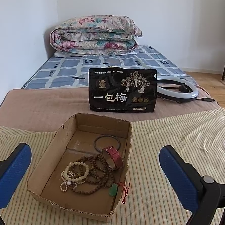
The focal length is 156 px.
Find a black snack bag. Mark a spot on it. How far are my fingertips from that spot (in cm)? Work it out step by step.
Where the fingertips would meet: at (93, 141), depth ~ 13.1 cm
Black snack bag: at (122, 90), depth ~ 52.5 cm
Forward = object depth - fingertip depth = 52.5 - 13.1 = 39.4 cm
Right of the fingertips ~ 10.0 cm
Down from the fingertips ~ -7.0 cm
Straight-line distance = sqrt(forward**2 + right**2 + down**2) = sqrt(39.4**2 + 10.0**2 + (-7.0)**2) = 41.2 cm
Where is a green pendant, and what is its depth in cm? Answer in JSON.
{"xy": [113, 190], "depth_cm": 28.6}
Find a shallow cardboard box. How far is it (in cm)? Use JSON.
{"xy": [52, 163], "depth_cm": 33.6}
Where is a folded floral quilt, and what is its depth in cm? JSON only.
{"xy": [95, 35], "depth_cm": 116.3}
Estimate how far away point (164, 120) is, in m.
0.486
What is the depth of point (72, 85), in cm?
76.1
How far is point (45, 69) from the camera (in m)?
1.030
